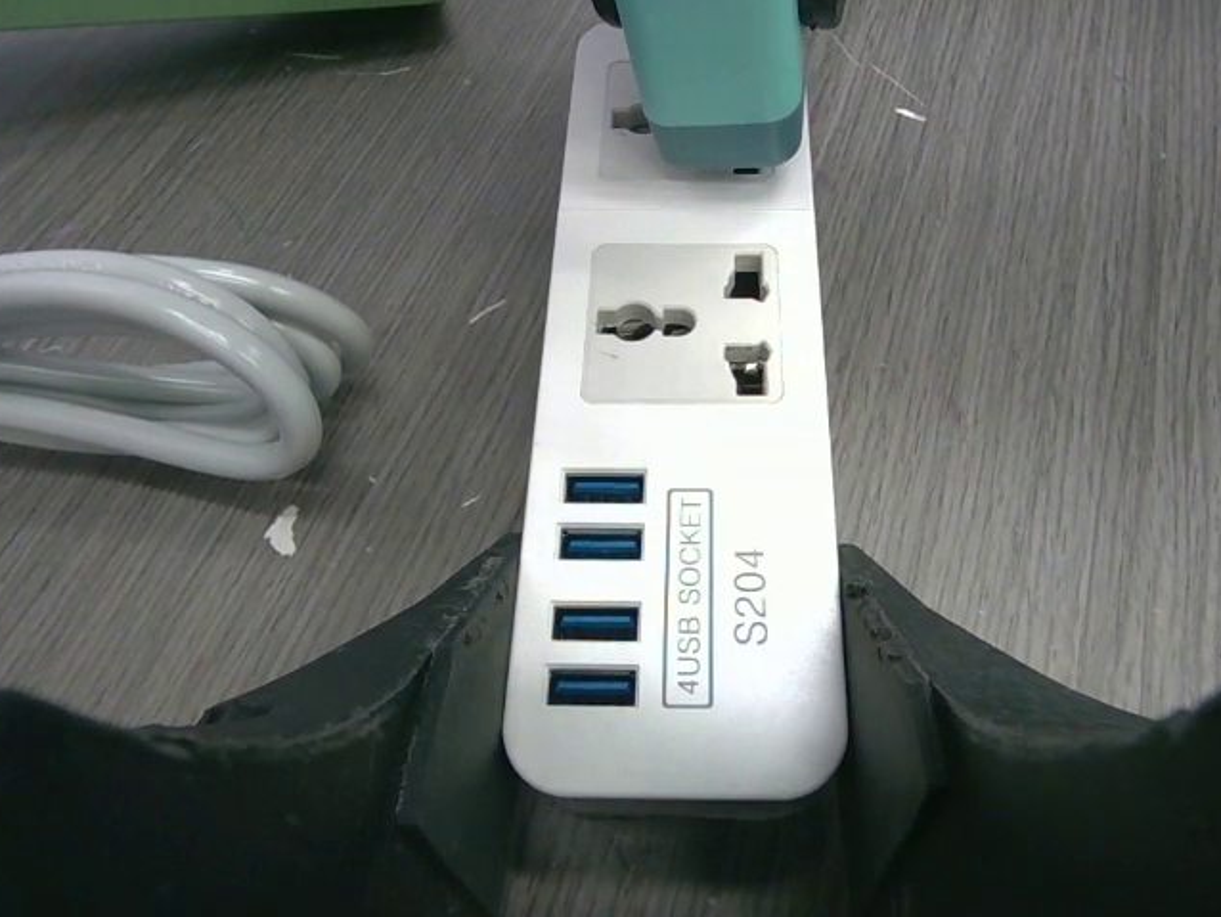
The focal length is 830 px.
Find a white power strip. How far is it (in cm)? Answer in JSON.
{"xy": [676, 697], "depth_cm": 11.6}
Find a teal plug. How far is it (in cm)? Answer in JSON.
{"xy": [716, 46], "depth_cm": 13.0}
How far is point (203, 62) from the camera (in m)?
0.238
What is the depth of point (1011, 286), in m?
0.191
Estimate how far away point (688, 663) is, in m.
0.118
